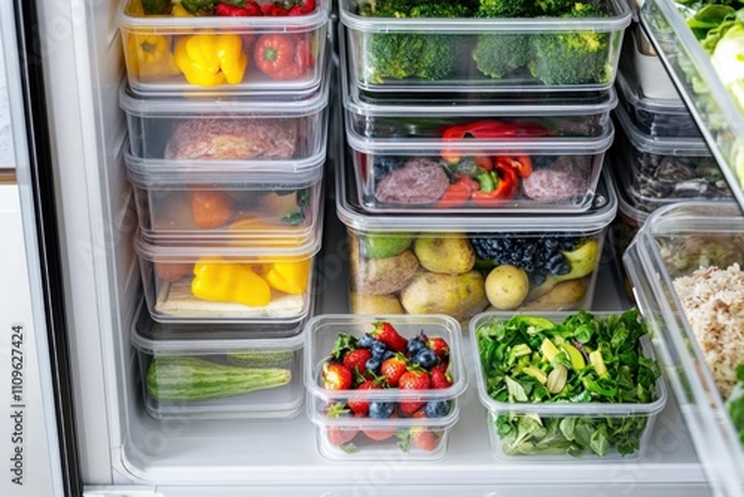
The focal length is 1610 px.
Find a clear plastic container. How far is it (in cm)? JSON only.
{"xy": [459, 265], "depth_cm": 151.6}
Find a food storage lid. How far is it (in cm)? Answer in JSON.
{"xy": [469, 219], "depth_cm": 147.9}
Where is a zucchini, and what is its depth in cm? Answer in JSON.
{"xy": [207, 378], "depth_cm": 151.6}
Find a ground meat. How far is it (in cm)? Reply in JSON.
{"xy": [232, 139], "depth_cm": 142.1}
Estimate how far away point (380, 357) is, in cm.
147.7
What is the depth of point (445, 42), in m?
1.399
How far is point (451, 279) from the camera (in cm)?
153.7
